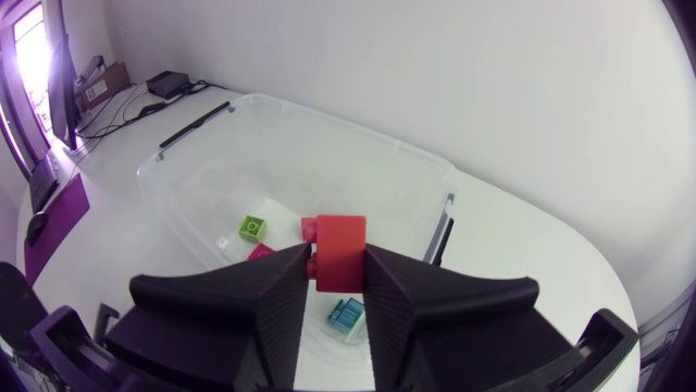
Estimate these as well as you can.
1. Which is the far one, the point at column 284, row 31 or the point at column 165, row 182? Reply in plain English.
The point at column 284, row 31, by depth.
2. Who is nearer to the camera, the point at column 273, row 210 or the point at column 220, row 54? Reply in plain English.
The point at column 273, row 210 is closest.
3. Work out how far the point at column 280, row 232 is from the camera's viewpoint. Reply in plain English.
Around 37 cm.
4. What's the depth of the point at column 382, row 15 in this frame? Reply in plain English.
The depth is 37 cm.
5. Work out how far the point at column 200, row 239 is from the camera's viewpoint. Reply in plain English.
Its depth is about 15 cm.
